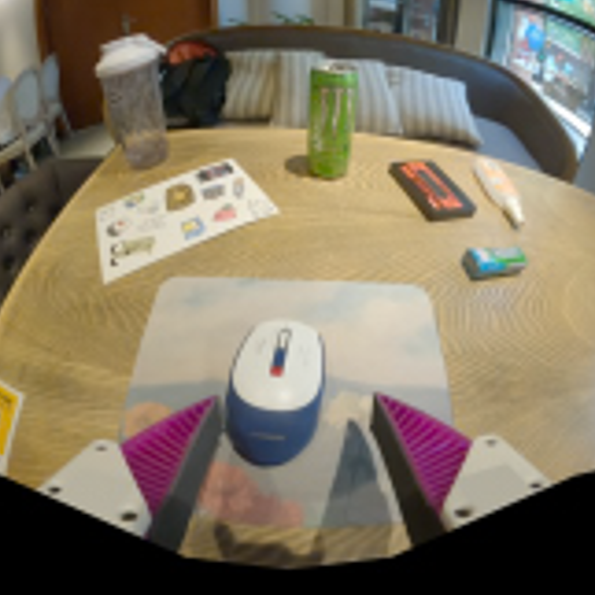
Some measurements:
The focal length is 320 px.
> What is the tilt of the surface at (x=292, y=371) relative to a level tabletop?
20 deg
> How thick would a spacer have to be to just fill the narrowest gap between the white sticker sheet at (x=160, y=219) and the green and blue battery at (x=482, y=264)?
22.1 centimeters
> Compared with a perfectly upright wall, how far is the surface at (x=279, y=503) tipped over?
89 deg
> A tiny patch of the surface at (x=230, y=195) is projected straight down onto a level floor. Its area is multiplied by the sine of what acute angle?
89 deg
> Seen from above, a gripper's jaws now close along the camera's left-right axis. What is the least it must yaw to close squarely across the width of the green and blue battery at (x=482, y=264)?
87 deg
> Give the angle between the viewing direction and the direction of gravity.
36 deg
